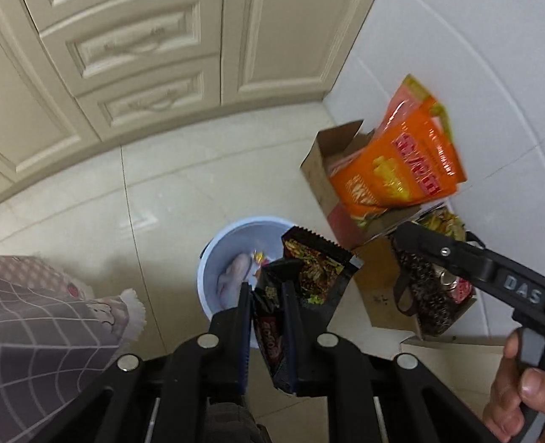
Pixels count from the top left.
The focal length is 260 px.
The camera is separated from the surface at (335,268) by 134 millimeters.
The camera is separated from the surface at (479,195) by 449 millimeters.
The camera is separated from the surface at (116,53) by 418 millimeters.
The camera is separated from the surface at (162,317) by 638 millimeters.
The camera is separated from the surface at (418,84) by 459 millimeters.
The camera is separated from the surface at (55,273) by 364 millimeters.
